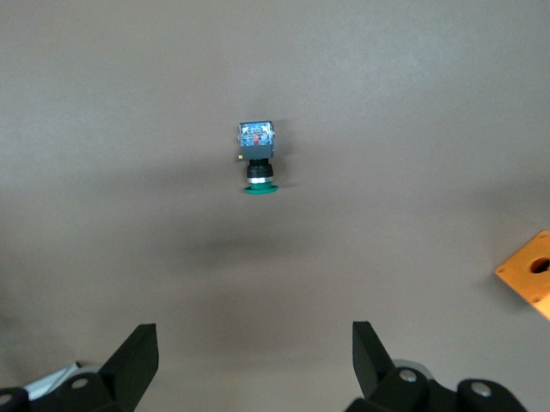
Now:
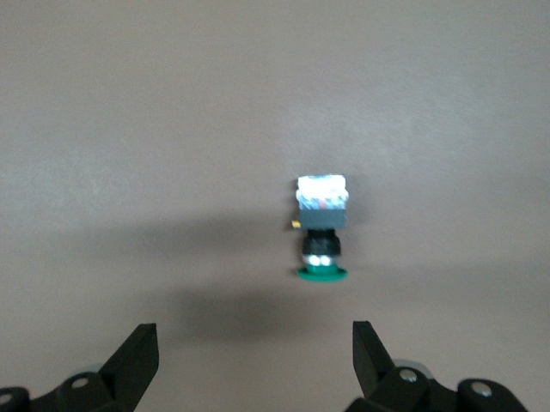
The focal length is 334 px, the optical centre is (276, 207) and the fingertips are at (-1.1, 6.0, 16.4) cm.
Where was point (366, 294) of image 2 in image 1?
[294, 202]
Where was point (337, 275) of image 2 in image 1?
[271, 189]
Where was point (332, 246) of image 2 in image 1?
[265, 170]
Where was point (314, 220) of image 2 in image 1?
[251, 153]
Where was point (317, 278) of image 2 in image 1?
[257, 192]
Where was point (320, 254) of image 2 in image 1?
[259, 176]
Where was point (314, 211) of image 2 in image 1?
[251, 147]
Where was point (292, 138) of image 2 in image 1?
[235, 95]
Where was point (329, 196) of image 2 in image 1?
[260, 136]
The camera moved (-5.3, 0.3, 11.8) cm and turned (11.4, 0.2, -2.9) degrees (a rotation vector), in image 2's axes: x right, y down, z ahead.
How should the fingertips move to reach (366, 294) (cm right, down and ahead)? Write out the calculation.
In image 1: (294, 202)
Lens distortion: small
With the camera's turn undone = (294, 202) rotated by (-11.4, -0.2, 2.9) degrees = (292, 270)
Parallax in x = 292 − 366 = -74 px
Pixels from centre = 292 − 276 = 16 px
Depth = (focal length × move right − pixels from centre × move ahead) / parallax = (334 × (-5.3) − 16 × 11.8) / (-74) = (-1770.2 − 188.8) / (-74) = -1959 / (-74) = 26.5 cm
Right of the camera = (x − centre x) × depth / focal length = (366 − 276) × 26.5 / 334 = 7.1 cm
Down from the camera = (y − centre y) × depth / focal length = (294 − 207) × 26.5 / 334 = 6.9 cm
From the fingertips = (right, down, depth) − fingertips = (7.1, 6.9, 26.5) − (-1.1, 6.0, 16.4) = (8.2, 0.9, 10.1) cm
Between the fingers? no
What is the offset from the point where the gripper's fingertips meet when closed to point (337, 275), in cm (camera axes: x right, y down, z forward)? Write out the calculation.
In image 1: (271, 189)
Lens distortion: small
With the camera's turn undone = (271, 189) rotated by (-11.4, -0.2, 2.9) degrees = (269, 256)
Parallax in x = 269 − 337 = -68 px
Pixels from centre = 269 − 276 = -7 px
Depth = (focal length × move right − pixels from centre × move ahead) / parallax = (334 × (-5.3) − (-7) × 11.8) / (-68) = (-1770.2 − (-82.6)) / (-68) = -1687.6 / (-68) = 24.8 cm
Right of the camera = (x − centre x) × depth / focal length = (337 − 276) × 24.8 / 334 = 4.5 cm
Down from the camera = (y − centre y) × depth / focal length = (275 − 207) × 24.8 / 334 = 5.0 cm
From the fingertips = (right, down, depth) − fingertips = (4.5, 5.0, 24.8) − (-1.1, 6.0, 16.4) = (5.6, -1.0, 8.4) cm
Between the fingers? no
